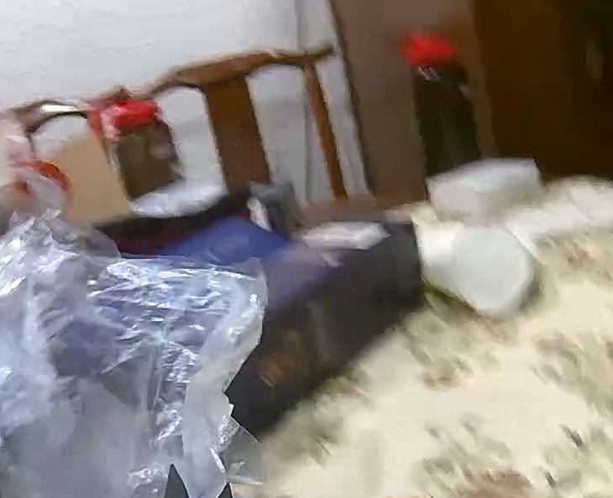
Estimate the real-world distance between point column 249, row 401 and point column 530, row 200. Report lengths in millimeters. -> 438
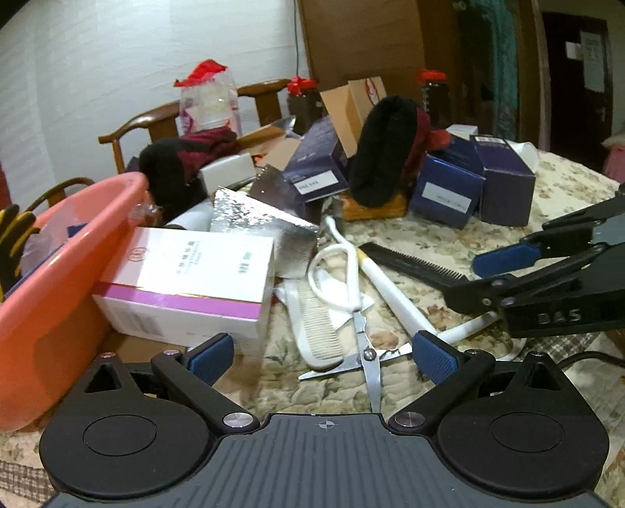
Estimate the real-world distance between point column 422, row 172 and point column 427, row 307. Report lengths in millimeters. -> 127
